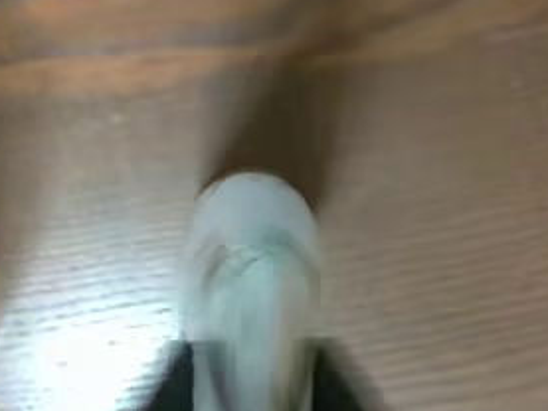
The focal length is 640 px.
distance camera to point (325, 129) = 26.0 centimetres
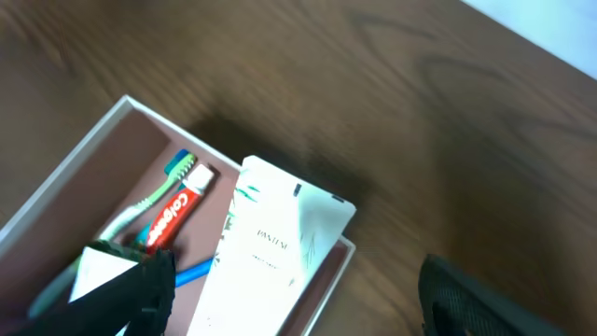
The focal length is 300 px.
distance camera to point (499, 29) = 34.9 centimetres
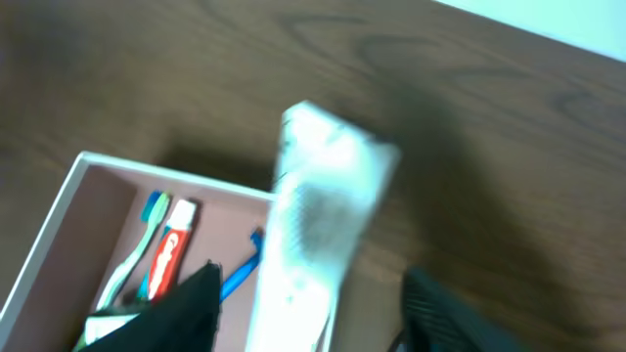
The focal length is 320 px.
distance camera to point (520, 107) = 36.3 centimetres
